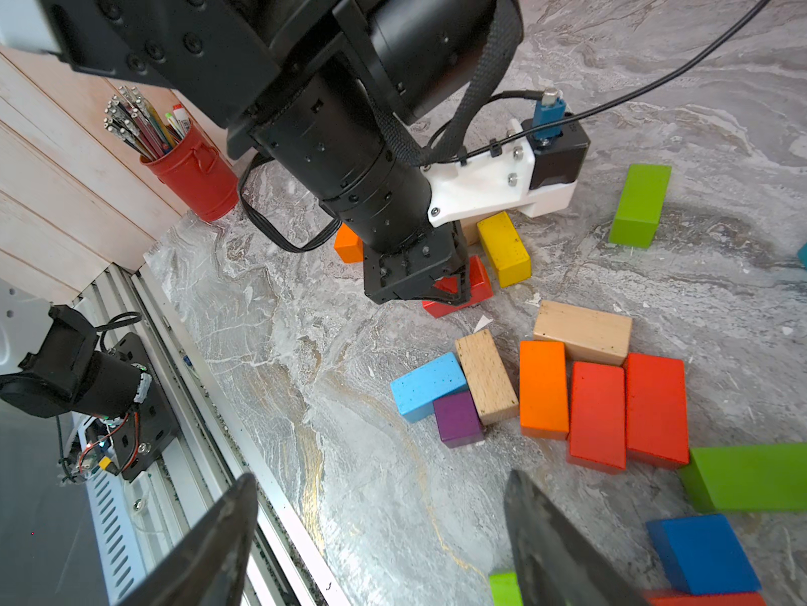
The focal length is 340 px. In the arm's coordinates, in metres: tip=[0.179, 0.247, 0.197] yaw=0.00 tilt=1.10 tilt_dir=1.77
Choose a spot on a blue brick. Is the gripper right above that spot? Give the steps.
Blue brick: at (704, 551)
Going straight down, the gripper lands at: (480, 526)
Gap right in the picture ≈ 0.115 m
Gap up in the picture ≈ -0.012 m
Picture right, in the arm's axes = (cos(yaw), sin(yaw)) = (cos(0.00), sin(0.00)) = (1.000, 0.000)
Picture up, in the arm's axes = (-sin(yaw), cos(yaw)) = (0.000, 1.000)
Move = gap right × picture right + gap up × picture up = 0.115 × (1.000, 0.000) + (-0.012) × (0.000, 1.000) = (0.115, -0.012) m
Target = tip + move = (0.179, 0.247) + (0.115, -0.012) = (0.294, 0.235) m
Distance to move = √(0.115² + (-0.012)²) = 0.116 m
Lined up (within 0.02 m)? 0.116 ≥ 0.02, so no
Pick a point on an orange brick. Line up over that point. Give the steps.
Orange brick: at (542, 388)
Going straight down, the gripper lands at: (480, 526)
Gap right in the picture ≈ 0.059 m
Gap up in the picture ≈ 0.075 m
Picture right, in the arm's axes = (cos(yaw), sin(yaw)) = (cos(0.00), sin(0.00)) = (1.000, 0.000)
Picture up, in the arm's axes = (-sin(yaw), cos(yaw)) = (0.000, 1.000)
Move = gap right × picture right + gap up × picture up = 0.059 × (1.000, 0.000) + 0.075 × (0.000, 1.000) = (0.059, 0.075) m
Target = tip + move = (0.179, 0.247) + (0.059, 0.075) = (0.238, 0.322) m
Distance to move = √(0.059² + 0.075²) = 0.095 m
Lined up to begin with (within 0.02 m)? 0.095 ≥ 0.02, so no
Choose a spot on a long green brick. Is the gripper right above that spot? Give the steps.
Long green brick: at (772, 477)
Going straight down, the gripper lands at: (480, 526)
Gap right in the picture ≈ 0.158 m
Gap up in the picture ≈ 0.018 m
Picture right, in the arm's axes = (cos(yaw), sin(yaw)) = (cos(0.00), sin(0.00)) = (1.000, 0.000)
Picture up, in the arm's axes = (-sin(yaw), cos(yaw)) = (0.000, 1.000)
Move = gap right × picture right + gap up × picture up = 0.158 × (1.000, 0.000) + 0.018 × (0.000, 1.000) = (0.158, 0.018) m
Target = tip + move = (0.179, 0.247) + (0.158, 0.018) = (0.337, 0.265) m
Distance to move = √(0.158² + 0.018²) = 0.159 m
Lined up (within 0.02 m)? 0.159 ≥ 0.02, so no
